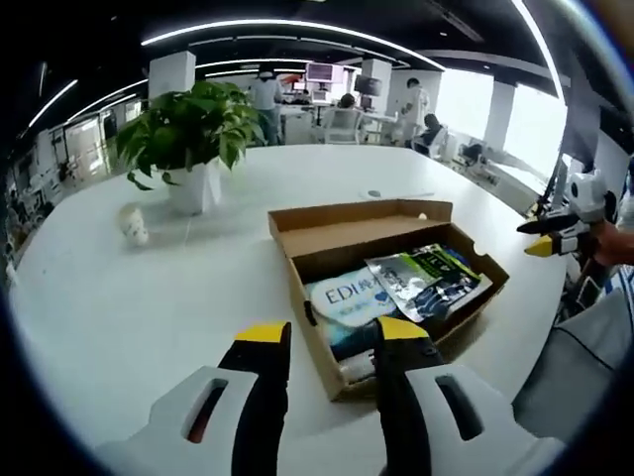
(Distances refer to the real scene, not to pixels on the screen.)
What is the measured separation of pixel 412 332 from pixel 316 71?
11.760 ft

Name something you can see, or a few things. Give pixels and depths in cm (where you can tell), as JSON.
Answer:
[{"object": "box", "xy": [309, 260], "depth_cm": 24.6}, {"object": "worktop", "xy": [129, 297]}]

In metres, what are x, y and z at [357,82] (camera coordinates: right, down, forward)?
(0.556, -2.652, 3.087)

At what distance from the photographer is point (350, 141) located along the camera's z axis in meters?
2.727

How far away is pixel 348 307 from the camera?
219 millimetres

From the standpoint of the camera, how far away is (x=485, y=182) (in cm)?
331.2

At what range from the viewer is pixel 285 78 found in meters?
5.333

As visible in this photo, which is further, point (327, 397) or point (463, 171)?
point (463, 171)

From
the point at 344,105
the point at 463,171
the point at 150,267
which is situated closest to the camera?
the point at 150,267

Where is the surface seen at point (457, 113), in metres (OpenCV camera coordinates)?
(3.365, -3.002, 4.018)

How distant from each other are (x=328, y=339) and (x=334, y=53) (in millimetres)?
7168

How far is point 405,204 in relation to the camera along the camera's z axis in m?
0.449

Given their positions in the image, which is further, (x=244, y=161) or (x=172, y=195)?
(x=244, y=161)

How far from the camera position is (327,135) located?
2.562m

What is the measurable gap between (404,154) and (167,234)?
1.164 meters

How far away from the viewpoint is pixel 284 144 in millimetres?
2990

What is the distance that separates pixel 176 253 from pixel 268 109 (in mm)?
2523

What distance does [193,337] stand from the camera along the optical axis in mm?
213
